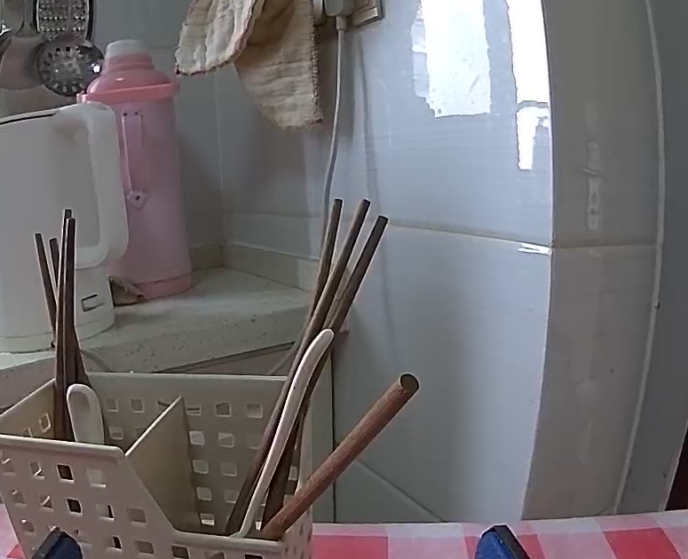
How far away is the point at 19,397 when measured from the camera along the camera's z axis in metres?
0.46

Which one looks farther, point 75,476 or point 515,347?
point 515,347

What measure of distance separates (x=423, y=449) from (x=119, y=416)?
365mm

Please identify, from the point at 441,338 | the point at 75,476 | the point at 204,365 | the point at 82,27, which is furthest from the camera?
the point at 82,27

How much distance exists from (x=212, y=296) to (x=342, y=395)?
21.1 cm

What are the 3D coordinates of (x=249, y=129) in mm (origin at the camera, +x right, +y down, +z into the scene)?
(-140, -235, 820)

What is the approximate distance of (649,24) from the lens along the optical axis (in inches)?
17.83

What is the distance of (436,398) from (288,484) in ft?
1.02

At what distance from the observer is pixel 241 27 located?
1.850ft

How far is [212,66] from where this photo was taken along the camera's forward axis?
60.5 cm

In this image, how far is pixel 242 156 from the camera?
0.85 metres

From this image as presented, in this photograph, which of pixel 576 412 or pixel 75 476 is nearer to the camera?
pixel 75 476

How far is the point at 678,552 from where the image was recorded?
1.031 feet

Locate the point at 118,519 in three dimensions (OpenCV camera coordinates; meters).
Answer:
(-0.096, 0.100, 0.203)

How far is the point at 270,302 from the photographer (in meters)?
0.65

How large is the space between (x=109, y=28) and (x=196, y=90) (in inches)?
7.51

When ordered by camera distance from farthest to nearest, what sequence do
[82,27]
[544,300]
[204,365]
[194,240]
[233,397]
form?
[194,240]
[82,27]
[204,365]
[544,300]
[233,397]

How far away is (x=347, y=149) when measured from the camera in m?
0.61

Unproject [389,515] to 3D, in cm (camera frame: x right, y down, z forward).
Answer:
(6.0, 28.3, 62.3)

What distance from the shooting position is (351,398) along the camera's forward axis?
665mm

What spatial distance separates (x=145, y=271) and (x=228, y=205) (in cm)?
26.6

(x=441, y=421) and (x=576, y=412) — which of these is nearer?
(x=576, y=412)

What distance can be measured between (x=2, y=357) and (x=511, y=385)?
0.50 m
